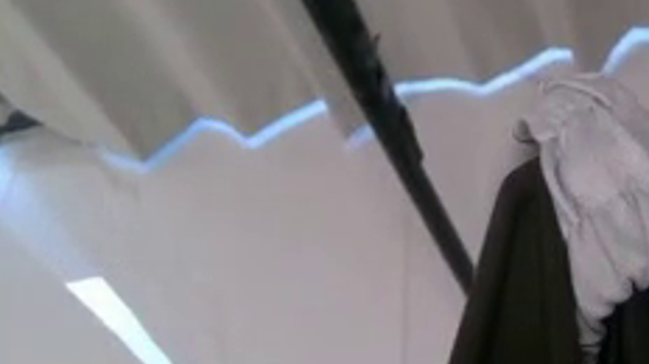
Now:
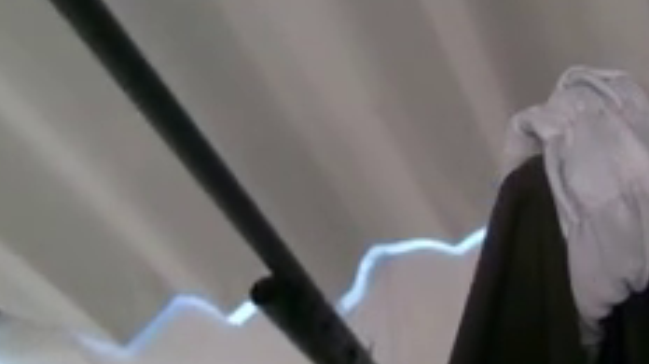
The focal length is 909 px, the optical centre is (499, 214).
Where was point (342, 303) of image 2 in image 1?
[357, 139]
